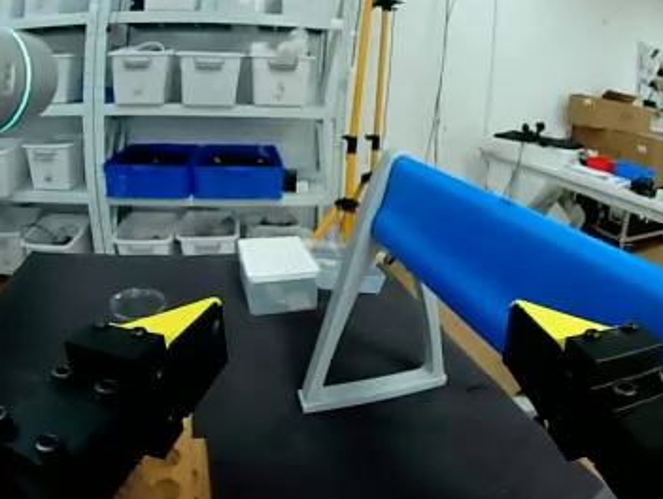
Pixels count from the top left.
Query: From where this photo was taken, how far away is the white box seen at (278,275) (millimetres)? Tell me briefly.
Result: The depth of the white box seen at (278,275) is 552 millimetres.
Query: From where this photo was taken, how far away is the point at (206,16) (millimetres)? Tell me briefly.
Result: The depth of the point at (206,16) is 1439 millimetres.
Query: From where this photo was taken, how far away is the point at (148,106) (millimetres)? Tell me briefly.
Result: The depth of the point at (148,106) is 1540 millimetres.
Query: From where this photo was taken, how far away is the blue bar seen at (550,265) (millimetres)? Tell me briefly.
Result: The depth of the blue bar seen at (550,265) is 158 millimetres.
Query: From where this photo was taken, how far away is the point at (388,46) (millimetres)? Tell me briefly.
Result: The depth of the point at (388,46) is 1900 millimetres.
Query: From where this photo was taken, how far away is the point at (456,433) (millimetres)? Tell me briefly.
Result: The depth of the point at (456,433) is 366 millimetres.
